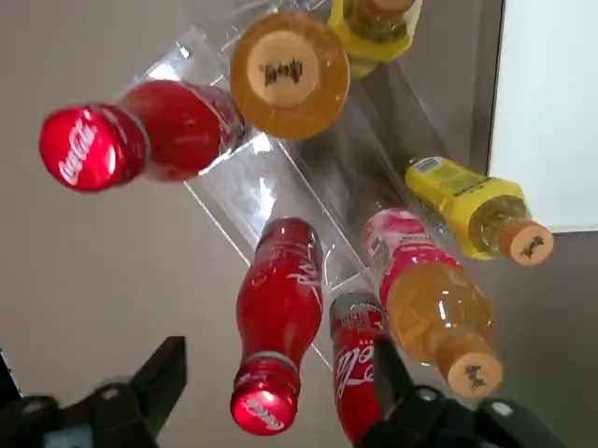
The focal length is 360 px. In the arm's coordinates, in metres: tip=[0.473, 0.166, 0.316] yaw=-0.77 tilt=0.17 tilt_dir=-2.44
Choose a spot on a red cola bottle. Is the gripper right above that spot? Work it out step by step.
Red cola bottle: at (278, 301)
Where the gripper would land: (287, 304)
Gap right in the picture: about -0.005 m
Gap up in the picture: about -0.001 m
Picture right, in the arm's axes = (cos(yaw), sin(yaw)) = (cos(-0.77), sin(-0.77)) = (0.718, -0.696)
Picture up, in the arm's axes = (-sin(yaw), cos(yaw)) = (0.696, 0.718)
Move = gap right * picture right + gap up * picture up = -0.005 * (0.718, -0.696) + (-0.001) * (0.696, 0.718) = (-0.004, 0.003) m
Target = tip + move = (0.473, 0.166) + (-0.004, 0.003) = (0.469, 0.169) m
Distance to move = sqrt((-0.004)^2 + 0.003^2) = 0.005 m
Lined up (within 0.02 m)? 0.005 < 0.02, so yes
